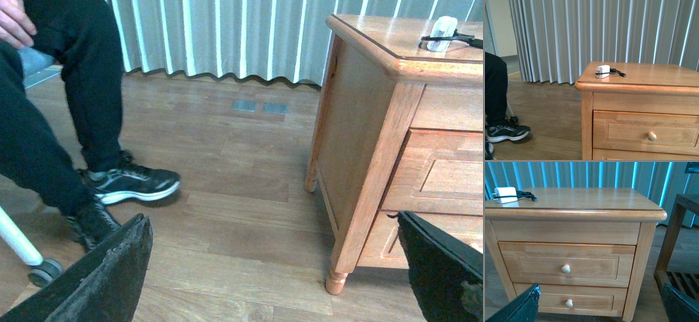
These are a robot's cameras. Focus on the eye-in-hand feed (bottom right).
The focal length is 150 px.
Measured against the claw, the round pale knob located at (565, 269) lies left.
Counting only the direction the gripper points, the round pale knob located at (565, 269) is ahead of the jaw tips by 256 mm.
